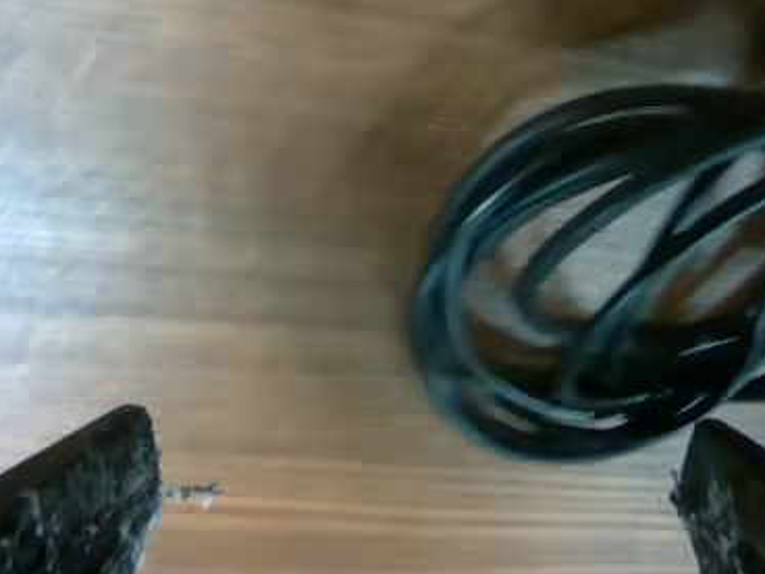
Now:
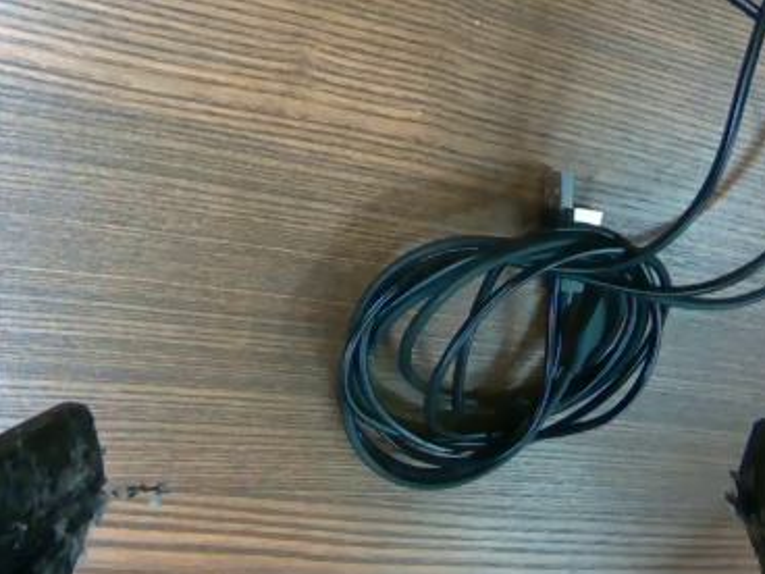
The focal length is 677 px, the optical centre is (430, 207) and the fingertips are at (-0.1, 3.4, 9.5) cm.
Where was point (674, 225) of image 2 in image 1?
out of view
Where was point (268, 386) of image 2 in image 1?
[299, 322]
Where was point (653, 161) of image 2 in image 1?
out of view
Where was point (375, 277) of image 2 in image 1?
[475, 158]
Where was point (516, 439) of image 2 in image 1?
[698, 404]
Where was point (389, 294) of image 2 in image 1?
[506, 192]
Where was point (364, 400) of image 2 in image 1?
[453, 355]
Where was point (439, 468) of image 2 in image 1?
[567, 438]
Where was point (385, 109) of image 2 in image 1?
out of view
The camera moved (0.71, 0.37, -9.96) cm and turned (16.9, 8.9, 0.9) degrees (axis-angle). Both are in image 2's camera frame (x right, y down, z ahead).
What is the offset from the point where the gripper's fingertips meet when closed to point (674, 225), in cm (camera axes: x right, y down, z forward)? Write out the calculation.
Same point in image 1: out of view, so can't triangulate
Estimated depth: about 23.6 cm
Right of the camera = (x - centre x) * depth / focal length = (674 - 430) * 23.6 / 677 = 8.5 cm
Down from the camera = (y - centre y) * depth / focal length = (225 - 207) * 23.6 / 677 = 0.6 cm
From the fingertips = (right, down, depth) - fingertips = (8.5, 0.6, 23.6) - (-0.1, 3.4, 9.5) = (8.6, -2.8, 14.1) cm
Is that point where the fingertips would close? no
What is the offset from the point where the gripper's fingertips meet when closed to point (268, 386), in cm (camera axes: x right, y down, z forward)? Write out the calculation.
Same point in image 1: (299, 322)
Lens distortion: small
Corrected for the turn = (299, 322) rotated by (-16.9, -8.9, -0.9) degrees = (168, 560)
Shift in y = 560 - 386 = 174 px
Pixels from centre = 560 - 207 = 353 px
Depth = (focal length * move down - pixels from centre * move ahead) / shift = (677 * 0.37 - 353 * (-9.96)) / 174 = (250.49 - (-3515.88)) / 174 = 3766.37 / 174 = 21.6 cm
Right of the camera = (x - centre x) * depth / focal length = (268 - 430) * 21.6 / 677 = -5.2 cm
Down from the camera = (y - centre y) * depth / focal length = (386 - 207) * 21.6 / 677 = 5.7 cm
From the fingertips = (right, down, depth) - fingertips = (-5.2, 5.7, 21.6) - (-0.1, 3.4, 9.5) = (-5.1, 2.3, 12.1) cm
Is that point where the fingertips would close? no
